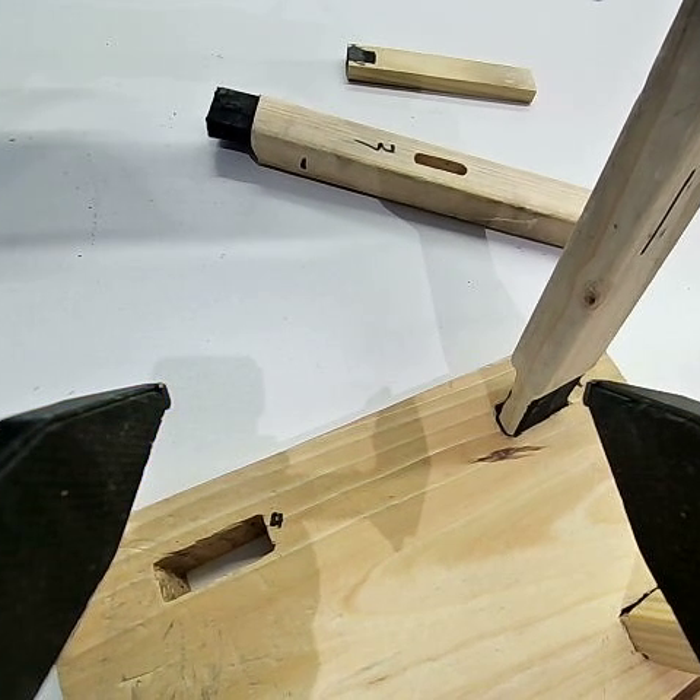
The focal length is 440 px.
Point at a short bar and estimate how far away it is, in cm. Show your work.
Pixel: (439, 73)
Edge pixels: (345, 61), (535, 87)
Size in pixels = sqrt((535 - 345)**2 + (87 - 61)**2) = 192 px
Actual size ~ 13.5 cm
Depth = focal length * actual size / size in pixels = 440 * 13.5 / 192 = 30.9 cm
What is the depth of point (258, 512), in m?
0.157
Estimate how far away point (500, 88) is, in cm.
31.1
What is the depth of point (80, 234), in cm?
22.1
